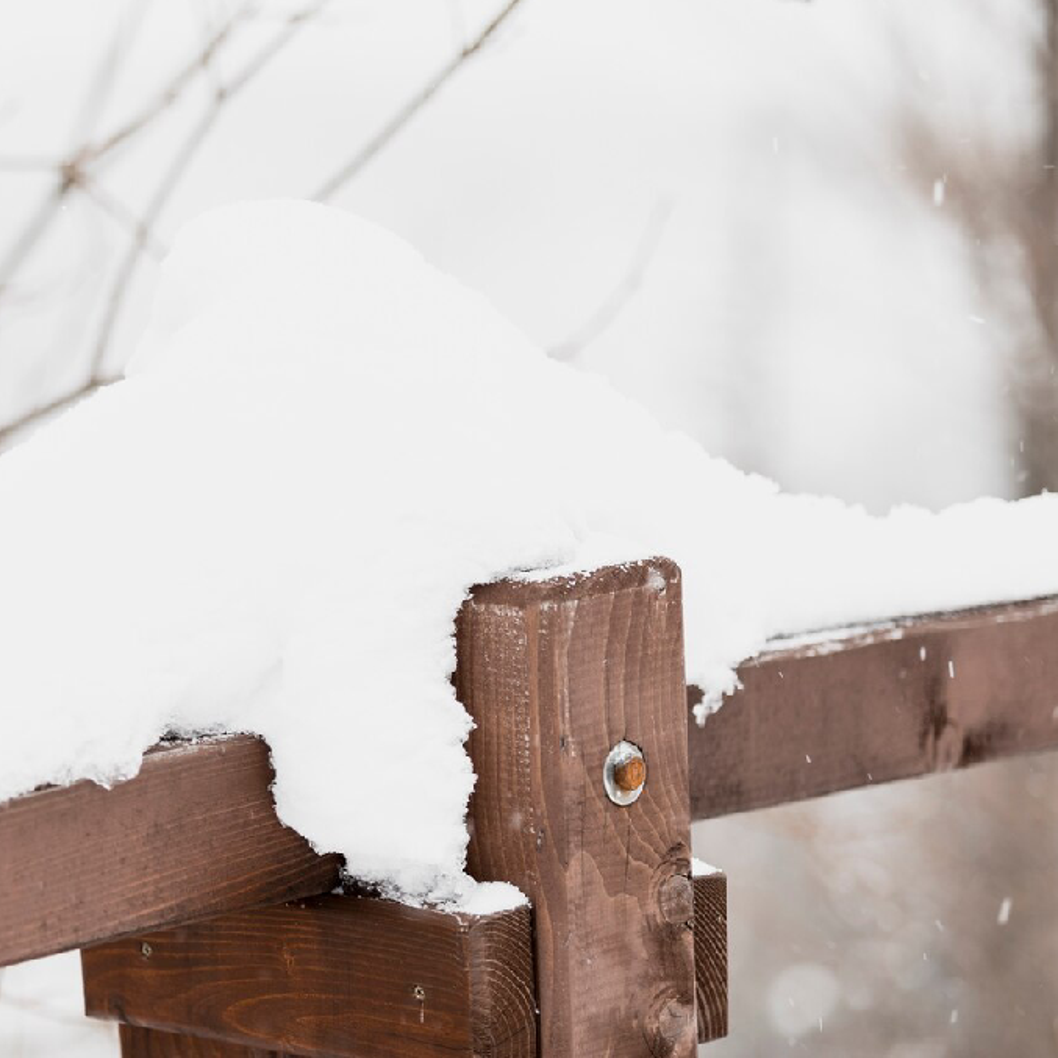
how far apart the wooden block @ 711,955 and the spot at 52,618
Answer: 348 millimeters
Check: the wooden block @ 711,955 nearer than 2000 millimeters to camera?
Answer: Yes
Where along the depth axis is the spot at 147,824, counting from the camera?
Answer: 1012 millimeters
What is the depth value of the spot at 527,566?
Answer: 1058 millimeters
